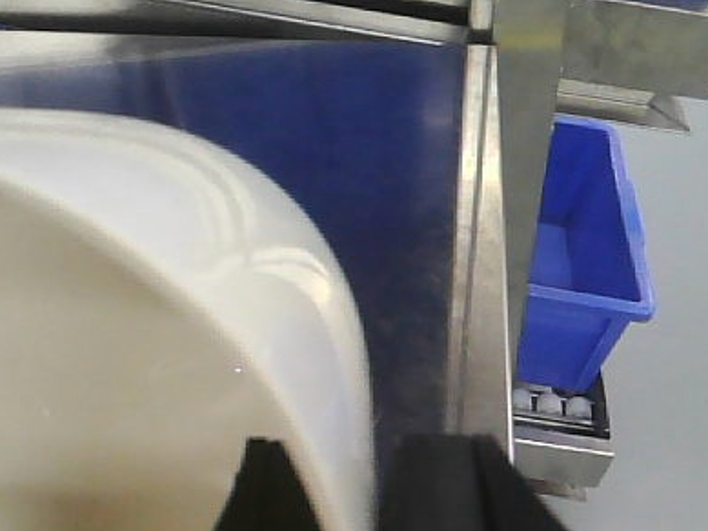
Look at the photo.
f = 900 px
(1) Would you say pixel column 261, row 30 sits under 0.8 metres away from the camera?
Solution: Yep.
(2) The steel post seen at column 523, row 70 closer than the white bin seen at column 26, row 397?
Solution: Nope.
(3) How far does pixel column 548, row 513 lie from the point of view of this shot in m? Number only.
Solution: 0.096
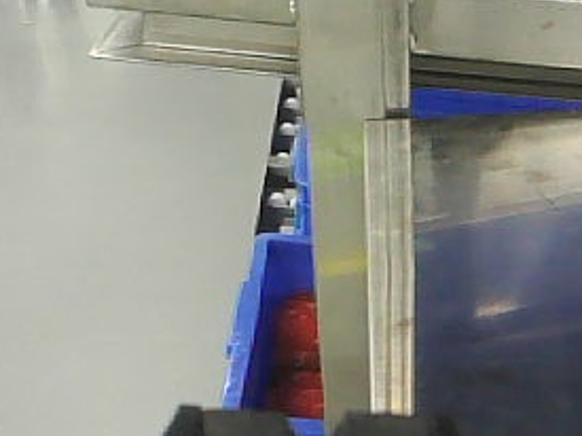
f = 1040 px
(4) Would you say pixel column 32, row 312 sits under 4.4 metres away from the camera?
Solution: Yep.
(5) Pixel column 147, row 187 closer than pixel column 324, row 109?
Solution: Nope.
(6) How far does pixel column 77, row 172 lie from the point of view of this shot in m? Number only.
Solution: 2.362
